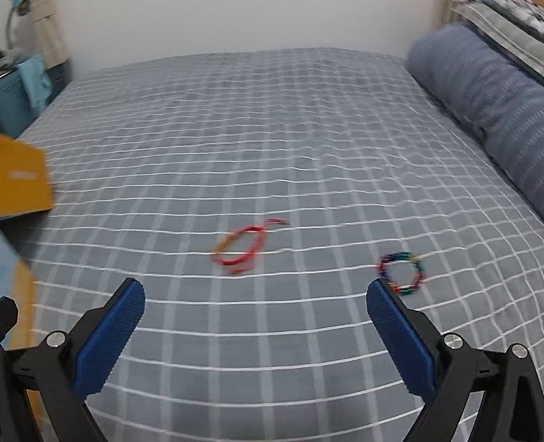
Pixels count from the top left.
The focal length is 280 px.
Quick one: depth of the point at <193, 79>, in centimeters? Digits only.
80.9
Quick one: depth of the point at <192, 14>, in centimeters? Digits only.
82.7
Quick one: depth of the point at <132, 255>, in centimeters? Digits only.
33.4
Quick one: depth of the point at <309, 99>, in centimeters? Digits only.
72.3
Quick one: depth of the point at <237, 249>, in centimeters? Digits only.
34.7
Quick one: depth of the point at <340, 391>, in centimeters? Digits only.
22.2
